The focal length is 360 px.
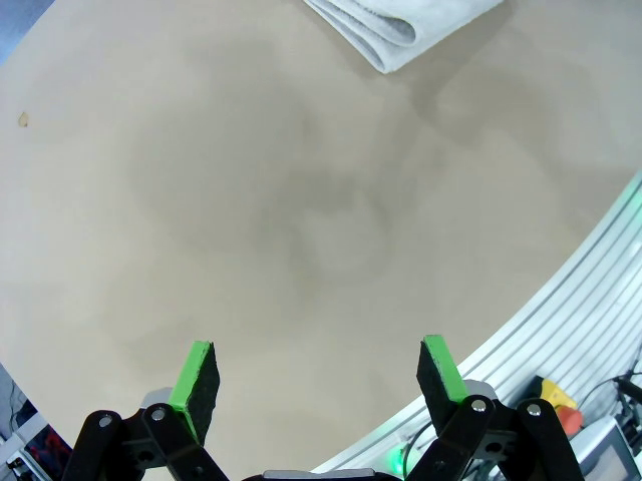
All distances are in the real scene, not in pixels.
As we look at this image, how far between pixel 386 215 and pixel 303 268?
8.3cm

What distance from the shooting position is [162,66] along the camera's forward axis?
0.928 feet

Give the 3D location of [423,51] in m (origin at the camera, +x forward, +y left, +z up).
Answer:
(0.286, -0.093, 0.175)

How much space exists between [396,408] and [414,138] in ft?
0.83

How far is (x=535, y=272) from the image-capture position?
0.31 meters

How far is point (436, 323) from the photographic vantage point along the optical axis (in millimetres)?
316

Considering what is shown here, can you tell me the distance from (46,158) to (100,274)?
0.444ft

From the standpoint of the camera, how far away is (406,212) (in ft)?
1.00

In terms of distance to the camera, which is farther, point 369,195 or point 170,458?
point 369,195

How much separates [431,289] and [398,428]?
282 millimetres

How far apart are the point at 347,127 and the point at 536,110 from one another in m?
0.19

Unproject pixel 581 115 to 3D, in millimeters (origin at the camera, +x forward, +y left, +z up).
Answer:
(294, -273, 137)

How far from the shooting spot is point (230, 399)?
323 mm

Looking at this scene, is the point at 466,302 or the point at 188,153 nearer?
the point at 188,153

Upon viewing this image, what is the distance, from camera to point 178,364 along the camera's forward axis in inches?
12.50

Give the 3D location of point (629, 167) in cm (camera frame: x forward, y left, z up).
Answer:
(30.1, -35.4, 9.0)

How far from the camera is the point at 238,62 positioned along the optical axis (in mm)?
285

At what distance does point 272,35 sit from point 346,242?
7.65 inches

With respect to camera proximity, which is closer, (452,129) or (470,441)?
(470,441)

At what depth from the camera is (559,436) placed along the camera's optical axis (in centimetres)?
7.9

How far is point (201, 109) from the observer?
28.9 cm
